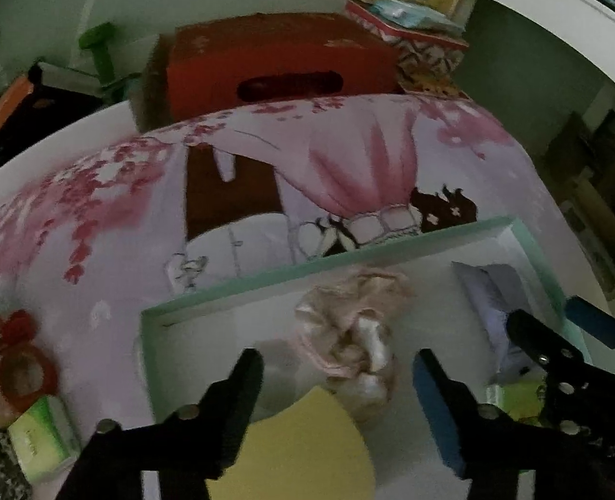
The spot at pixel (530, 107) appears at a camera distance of 86.4 centimetres.
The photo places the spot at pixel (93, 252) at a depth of 20.3 centimetres.
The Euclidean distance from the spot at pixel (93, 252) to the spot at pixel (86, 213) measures 5.1 centimetres.
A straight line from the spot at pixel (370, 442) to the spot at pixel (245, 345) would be 9.5 centimetres long.
